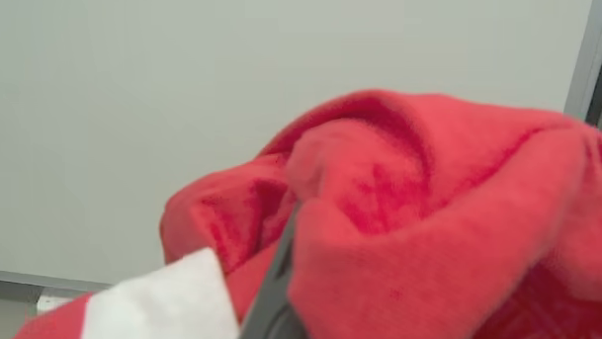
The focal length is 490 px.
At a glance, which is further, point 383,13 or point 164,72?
point 164,72

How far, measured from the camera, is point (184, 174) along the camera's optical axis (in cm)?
68.8

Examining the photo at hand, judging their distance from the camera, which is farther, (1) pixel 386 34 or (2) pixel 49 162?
(2) pixel 49 162

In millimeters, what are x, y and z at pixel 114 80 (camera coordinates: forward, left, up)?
(649, 244, 116)

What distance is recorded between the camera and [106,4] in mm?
611

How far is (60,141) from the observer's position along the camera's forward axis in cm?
70.1

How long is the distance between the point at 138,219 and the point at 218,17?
0.328 metres

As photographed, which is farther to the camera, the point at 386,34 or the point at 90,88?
the point at 90,88

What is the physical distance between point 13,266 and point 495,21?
2.681 ft

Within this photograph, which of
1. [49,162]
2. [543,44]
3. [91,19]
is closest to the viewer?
[543,44]

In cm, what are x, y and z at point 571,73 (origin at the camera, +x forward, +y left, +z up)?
(55.0, -32.0, 11.4)

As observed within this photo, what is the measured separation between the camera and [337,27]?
57.4 centimetres

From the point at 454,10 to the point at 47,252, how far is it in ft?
2.305

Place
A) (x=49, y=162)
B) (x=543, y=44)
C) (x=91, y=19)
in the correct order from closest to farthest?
(x=543, y=44), (x=91, y=19), (x=49, y=162)

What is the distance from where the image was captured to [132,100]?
25.86 inches

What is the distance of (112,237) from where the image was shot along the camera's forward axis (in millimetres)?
757

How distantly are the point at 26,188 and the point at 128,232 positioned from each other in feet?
0.534

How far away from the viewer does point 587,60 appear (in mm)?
541

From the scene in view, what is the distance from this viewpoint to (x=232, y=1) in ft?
1.914

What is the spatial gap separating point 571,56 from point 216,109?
440mm

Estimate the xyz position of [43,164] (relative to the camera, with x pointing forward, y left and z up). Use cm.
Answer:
(72.2, 37.2, 0.7)

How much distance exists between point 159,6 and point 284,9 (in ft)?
0.502

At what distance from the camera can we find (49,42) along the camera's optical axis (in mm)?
643
